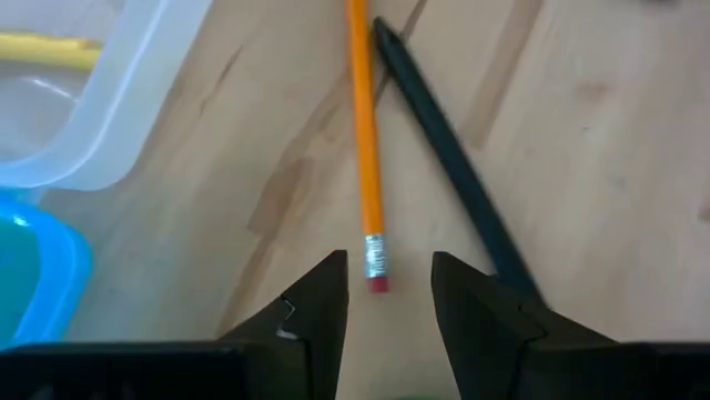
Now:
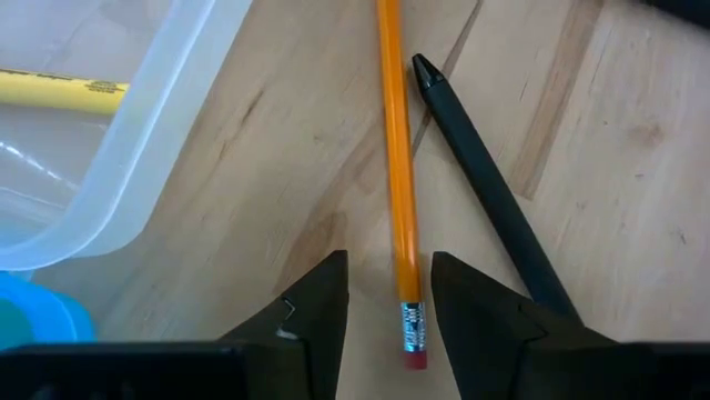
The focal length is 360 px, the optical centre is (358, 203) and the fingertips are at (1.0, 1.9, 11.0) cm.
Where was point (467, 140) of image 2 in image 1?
[423, 101]
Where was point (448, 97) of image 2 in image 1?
[406, 60]
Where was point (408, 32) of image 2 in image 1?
out of view
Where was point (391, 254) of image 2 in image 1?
[355, 196]
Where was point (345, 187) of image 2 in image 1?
[312, 136]
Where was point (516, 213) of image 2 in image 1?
[470, 169]
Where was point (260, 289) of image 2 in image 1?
[235, 225]
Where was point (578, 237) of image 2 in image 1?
[525, 184]
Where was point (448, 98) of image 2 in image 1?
[406, 61]
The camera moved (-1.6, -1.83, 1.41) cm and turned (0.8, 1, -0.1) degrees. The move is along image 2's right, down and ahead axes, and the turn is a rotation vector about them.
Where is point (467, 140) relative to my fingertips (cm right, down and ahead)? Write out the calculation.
Match in image 1: (423, 101)
Lens distortion: small
With the camera's turn undone = (423, 101) rotated by (-0.8, -1, 0.1) degrees = (416, 107)
Parallax in x = 416 - 467 = -51 px
Pixels from centre = 416 - 358 = 58 px
Depth = (focal length * move right - pixels from centre * move ahead) / parallax = (360 * (-1.6) - 58 * 1.41) / (-51) = (-576 - 81.78) / (-51) = -657.78 / (-51) = 12.9 cm
Right of the camera = (x - centre x) * depth / focal length = (467 - 358) * 12.9 / 360 = 3.9 cm
Down from the camera = (y - centre y) * depth / focal length = (140 - 203) * 12.9 / 360 = -2.3 cm
Offset = (right, down, depth) - fingertips = (3.9, -2.3, 12.9) - (1.0, 1.9, 11.0) = (2.9, -4.2, 1.9) cm
Between the fingers? no
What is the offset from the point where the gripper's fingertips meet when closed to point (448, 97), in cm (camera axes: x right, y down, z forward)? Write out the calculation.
Match in image 1: (406, 60)
Lens distortion: small
With the camera's turn undone = (406, 60) rotated by (-0.8, -1, 0.1) degrees = (400, 66)
Parallax in x = 400 - 448 = -48 px
Pixels from centre = 400 - 358 = 42 px
Depth = (focal length * move right - pixels from centre * move ahead) / parallax = (360 * (-1.6) - 42 * 1.41) / (-48) = (-576 - 59.22) / (-48) = -635.22 / (-48) = 13.2 cm
Right of the camera = (x - centre x) * depth / focal length = (448 - 358) * 13.2 / 360 = 3.3 cm
Down from the camera = (y - centre y) * depth / focal length = (97 - 203) * 13.2 / 360 = -3.9 cm
Offset = (right, down, depth) - fingertips = (3.3, -3.9, 13.2) - (1.0, 1.9, 11.0) = (2.3, -5.8, 2.2) cm
Between the fingers? no
